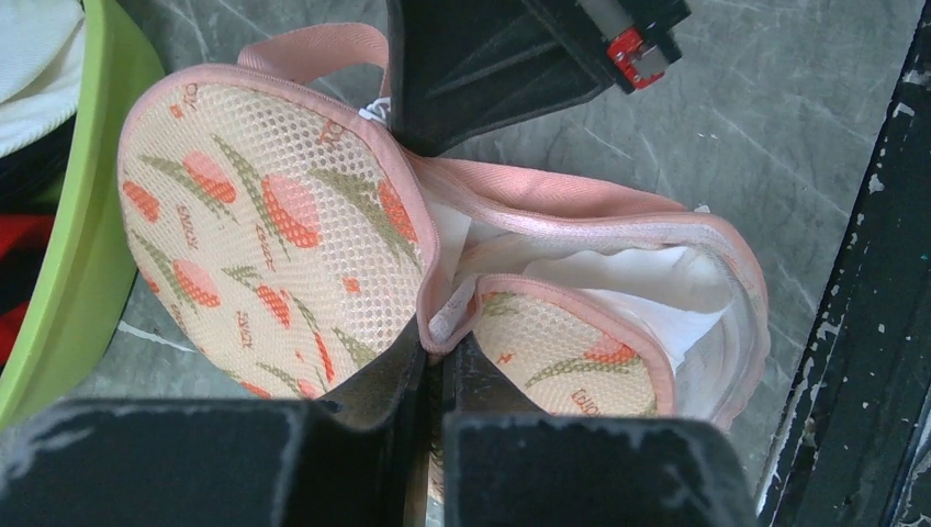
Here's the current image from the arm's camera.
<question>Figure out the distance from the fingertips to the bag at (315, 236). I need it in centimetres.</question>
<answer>5.6 centimetres.</answer>
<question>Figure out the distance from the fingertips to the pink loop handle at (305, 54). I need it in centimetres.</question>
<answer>13.0 centimetres.</answer>
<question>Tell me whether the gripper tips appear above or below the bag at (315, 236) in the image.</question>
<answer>Below.</answer>
